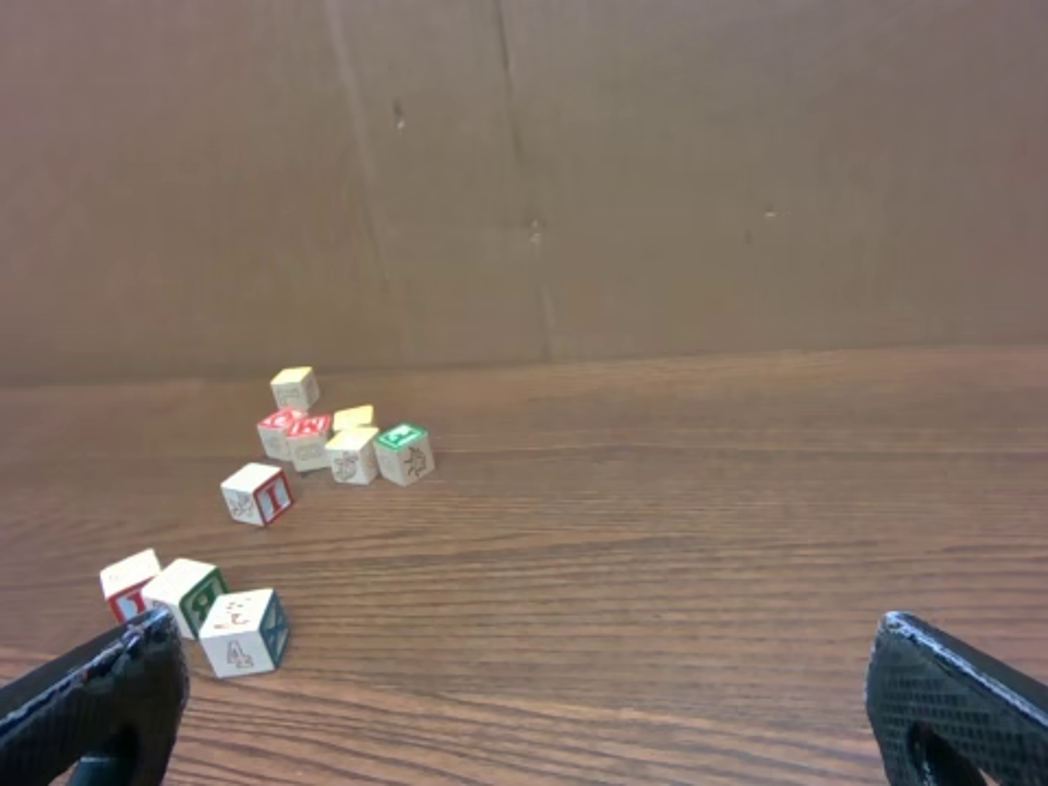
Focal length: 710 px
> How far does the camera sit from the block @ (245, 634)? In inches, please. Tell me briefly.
The estimated depth of the block @ (245, 634) from the camera is 13.5 inches.
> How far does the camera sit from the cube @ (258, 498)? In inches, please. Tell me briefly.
The estimated depth of the cube @ (258, 498) from the camera is 18.5 inches.
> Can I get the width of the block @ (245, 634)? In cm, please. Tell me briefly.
The real width of the block @ (245, 634) is roughly 4.3 centimeters.
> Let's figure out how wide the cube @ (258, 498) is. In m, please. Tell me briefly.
The span of the cube @ (258, 498) from edge to edge is 0.043 meters.
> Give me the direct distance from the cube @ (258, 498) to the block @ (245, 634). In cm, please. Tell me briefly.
The actual distance between the cube @ (258, 498) and the block @ (245, 634) is close to 14.1 centimeters.
